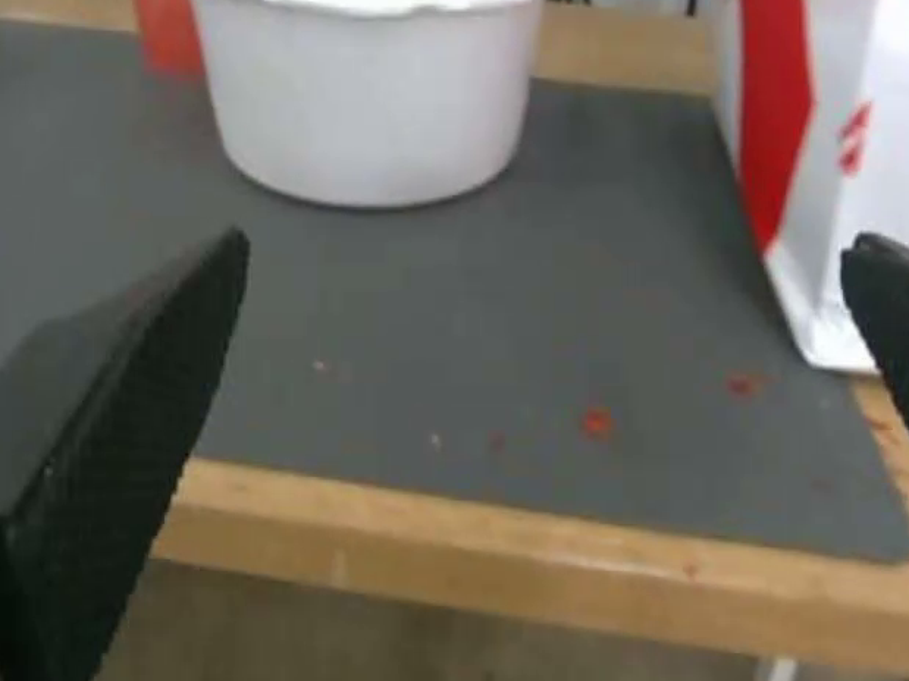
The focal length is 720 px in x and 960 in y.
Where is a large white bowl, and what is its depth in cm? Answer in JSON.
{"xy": [366, 38], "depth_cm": 34.1}
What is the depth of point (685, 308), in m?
0.335
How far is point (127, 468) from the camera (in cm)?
8.1
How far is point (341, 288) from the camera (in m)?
0.332
